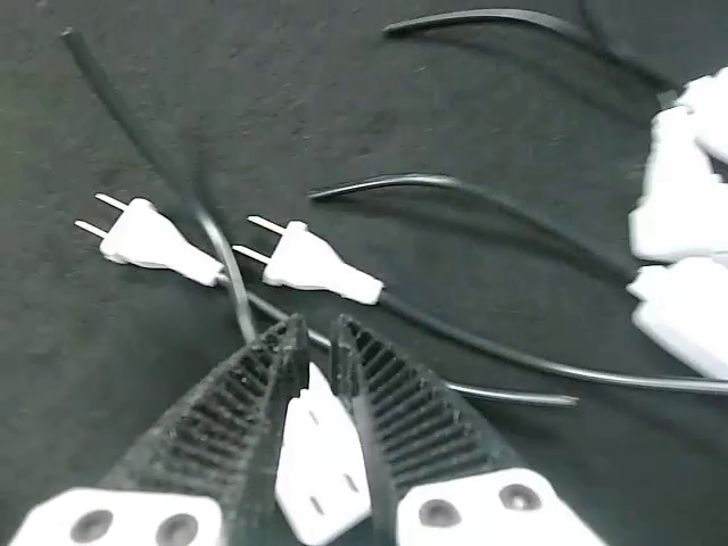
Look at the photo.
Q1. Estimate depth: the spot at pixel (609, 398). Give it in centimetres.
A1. Around 18.0 cm

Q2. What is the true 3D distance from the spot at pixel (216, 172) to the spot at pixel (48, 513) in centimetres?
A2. Around 15.2 cm

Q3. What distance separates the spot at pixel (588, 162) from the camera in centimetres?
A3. Around 21.0 cm

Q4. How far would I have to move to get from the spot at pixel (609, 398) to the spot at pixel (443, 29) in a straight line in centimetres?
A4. Around 16.7 cm

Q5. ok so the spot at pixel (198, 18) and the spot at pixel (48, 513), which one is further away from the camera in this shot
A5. The spot at pixel (198, 18)

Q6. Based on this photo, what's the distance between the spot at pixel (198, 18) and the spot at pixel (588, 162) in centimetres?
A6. Around 17.8 cm

